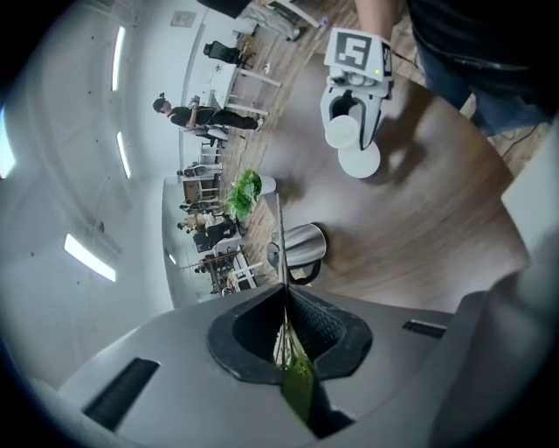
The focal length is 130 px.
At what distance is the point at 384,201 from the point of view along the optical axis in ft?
1.01

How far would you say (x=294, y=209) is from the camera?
0.61 meters

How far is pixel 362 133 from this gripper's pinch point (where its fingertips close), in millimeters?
252

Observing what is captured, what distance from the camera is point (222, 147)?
155.55 inches

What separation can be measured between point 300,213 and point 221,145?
4.87 metres

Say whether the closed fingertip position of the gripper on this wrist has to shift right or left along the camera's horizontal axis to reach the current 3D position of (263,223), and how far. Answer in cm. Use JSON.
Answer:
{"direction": "left", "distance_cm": 37.3}

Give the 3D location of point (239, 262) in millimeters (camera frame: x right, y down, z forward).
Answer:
(-1224, 1133, 3570)

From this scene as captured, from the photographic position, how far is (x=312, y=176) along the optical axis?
499 mm

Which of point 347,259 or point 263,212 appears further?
point 263,212

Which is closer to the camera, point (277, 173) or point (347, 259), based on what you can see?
point (347, 259)

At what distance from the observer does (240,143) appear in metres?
2.78

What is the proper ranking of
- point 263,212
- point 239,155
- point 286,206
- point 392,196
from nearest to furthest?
point 392,196, point 286,206, point 263,212, point 239,155

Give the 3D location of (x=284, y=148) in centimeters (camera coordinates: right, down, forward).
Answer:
(0.7, -36.7, 59.6)

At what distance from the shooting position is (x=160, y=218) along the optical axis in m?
2.98

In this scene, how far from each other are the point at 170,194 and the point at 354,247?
5.77m

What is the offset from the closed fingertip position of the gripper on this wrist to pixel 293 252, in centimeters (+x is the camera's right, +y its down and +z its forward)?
(2.5, 4.1, 30.7)

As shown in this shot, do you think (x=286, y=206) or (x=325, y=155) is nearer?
(x=325, y=155)

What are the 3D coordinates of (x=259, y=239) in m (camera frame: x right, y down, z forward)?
(-0.471, 0.332, 2.672)

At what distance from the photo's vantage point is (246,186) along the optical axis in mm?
583

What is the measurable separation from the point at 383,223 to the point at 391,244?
0.07m

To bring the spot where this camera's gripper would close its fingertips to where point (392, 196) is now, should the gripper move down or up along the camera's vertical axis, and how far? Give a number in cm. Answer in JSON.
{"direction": "up", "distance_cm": 12.5}

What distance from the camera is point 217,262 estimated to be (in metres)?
3.57

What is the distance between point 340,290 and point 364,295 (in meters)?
0.10

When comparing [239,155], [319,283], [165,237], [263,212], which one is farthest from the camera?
[165,237]

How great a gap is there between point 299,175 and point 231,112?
2117 millimetres

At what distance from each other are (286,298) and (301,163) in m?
0.54

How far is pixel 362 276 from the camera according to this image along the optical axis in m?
0.39
